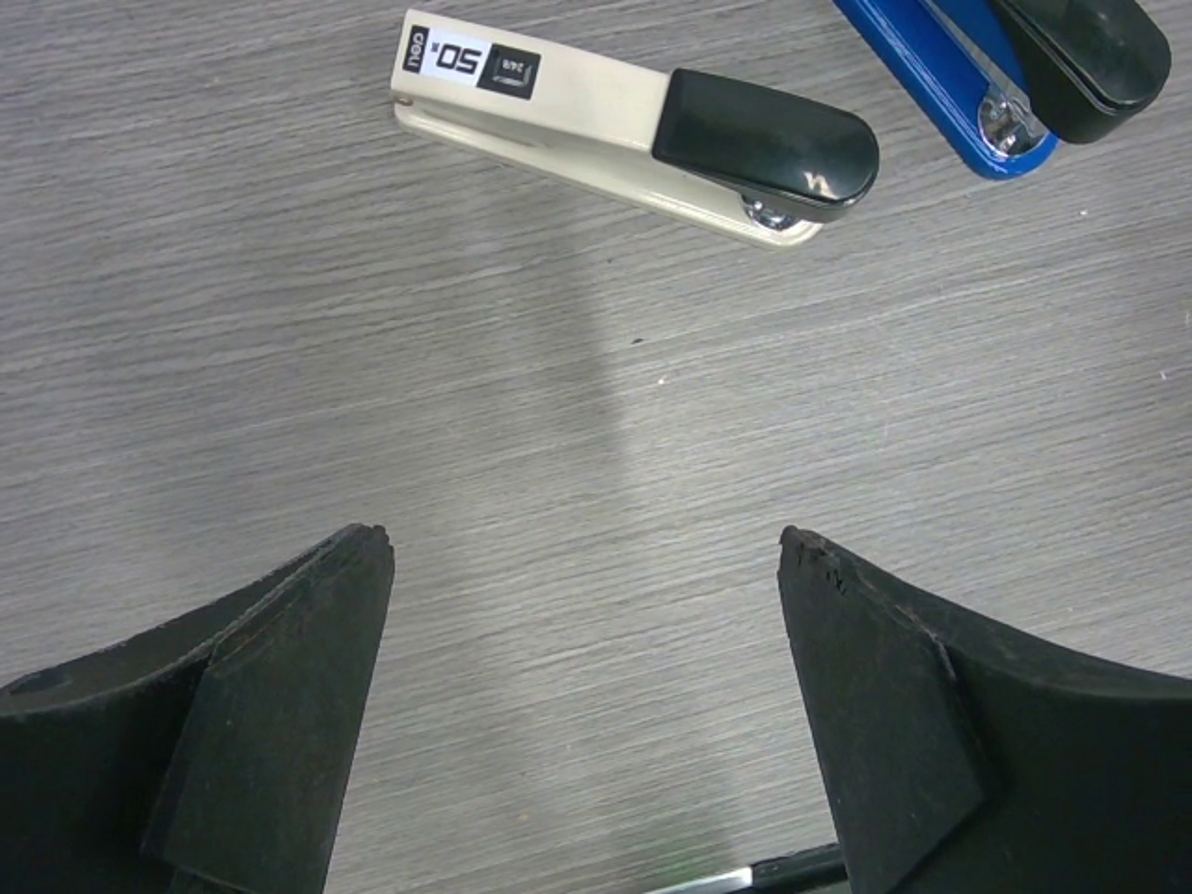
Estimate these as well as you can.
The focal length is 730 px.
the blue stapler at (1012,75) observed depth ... 22.0 cm
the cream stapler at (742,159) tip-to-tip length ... 14.0 cm
